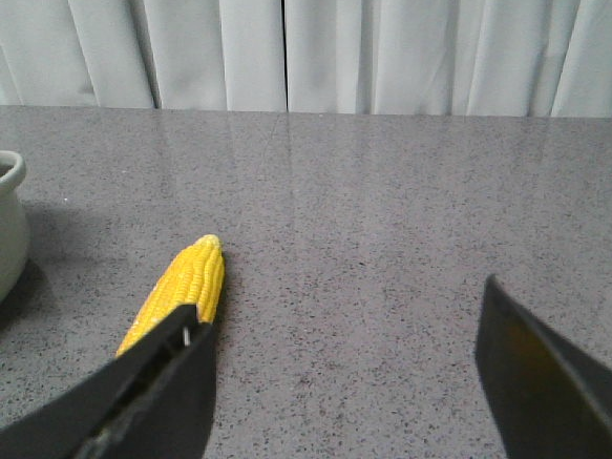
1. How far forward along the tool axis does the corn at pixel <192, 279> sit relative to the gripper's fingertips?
0.232m
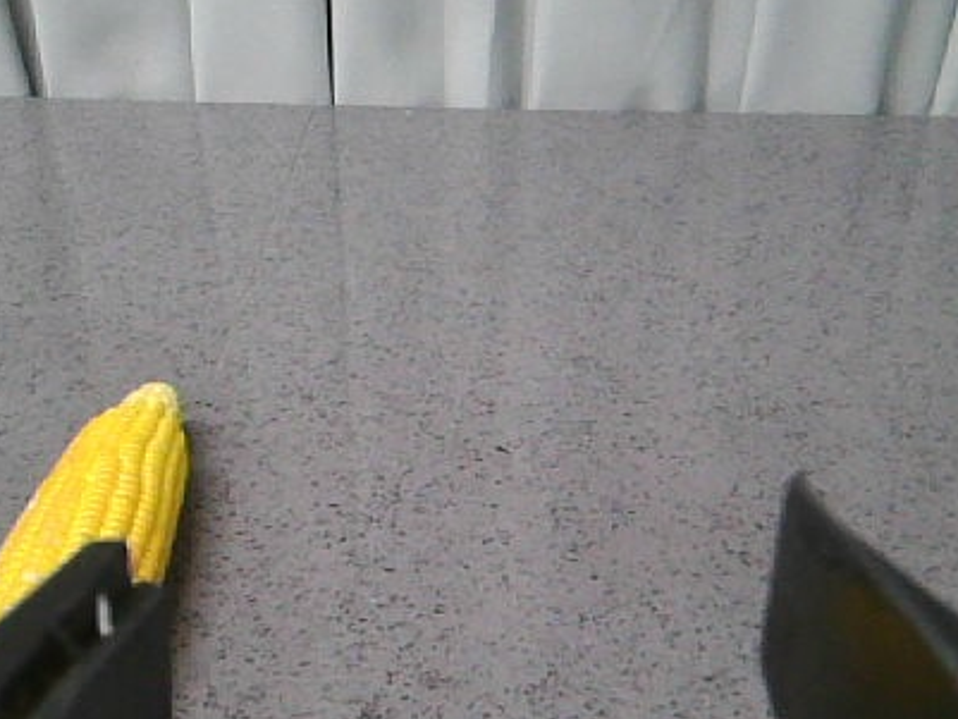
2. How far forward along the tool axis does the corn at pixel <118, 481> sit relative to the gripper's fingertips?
0.234m
